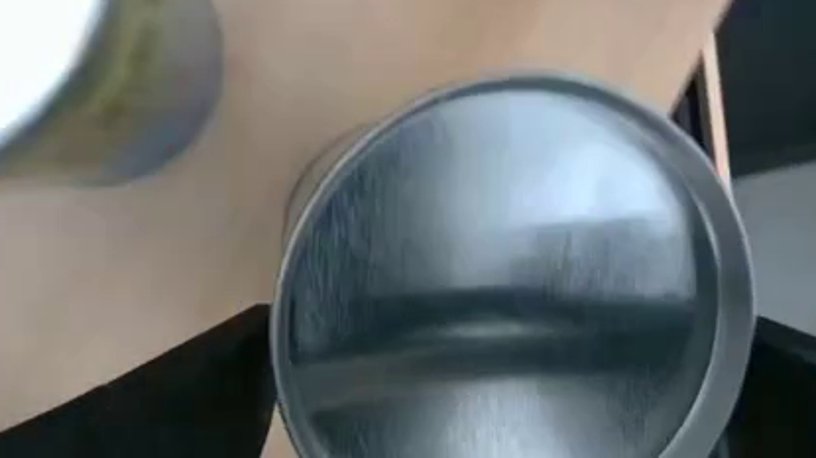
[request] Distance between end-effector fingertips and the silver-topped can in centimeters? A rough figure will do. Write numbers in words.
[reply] Two centimetres
